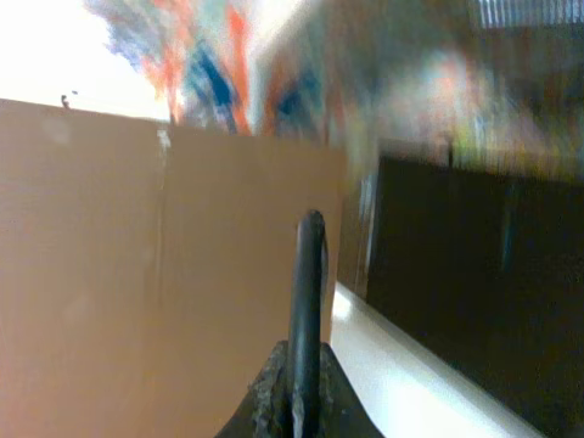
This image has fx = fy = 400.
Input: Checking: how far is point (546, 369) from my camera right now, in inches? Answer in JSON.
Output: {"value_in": 46.4}
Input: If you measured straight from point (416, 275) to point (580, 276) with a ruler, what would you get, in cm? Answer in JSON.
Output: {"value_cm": 59.2}
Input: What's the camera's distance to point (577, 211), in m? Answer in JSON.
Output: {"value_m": 1.131}
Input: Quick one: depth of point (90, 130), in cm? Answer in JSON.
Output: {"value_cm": 75.2}
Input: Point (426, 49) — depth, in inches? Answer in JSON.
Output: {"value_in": 107.8}
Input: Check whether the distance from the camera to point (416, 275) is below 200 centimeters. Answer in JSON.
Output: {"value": true}
